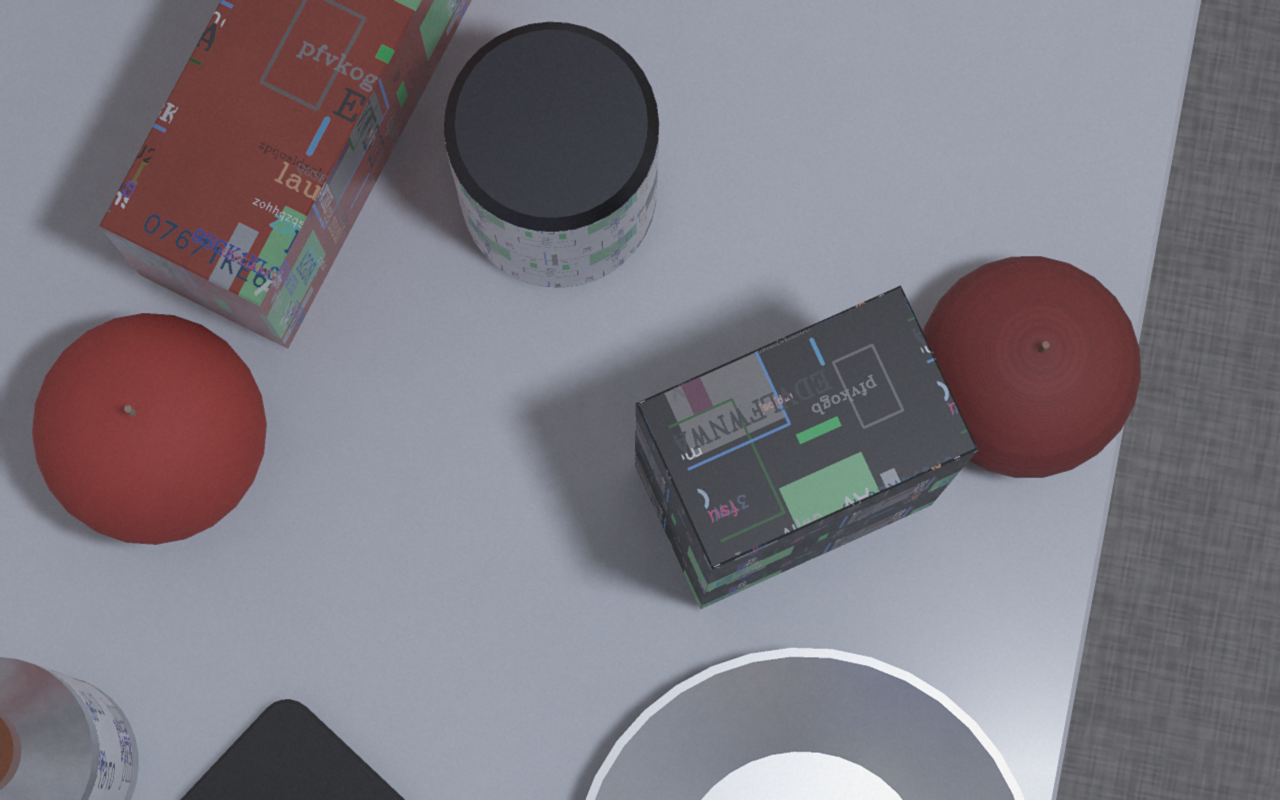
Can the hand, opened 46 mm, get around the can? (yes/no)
no
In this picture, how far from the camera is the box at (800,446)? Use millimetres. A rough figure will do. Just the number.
978
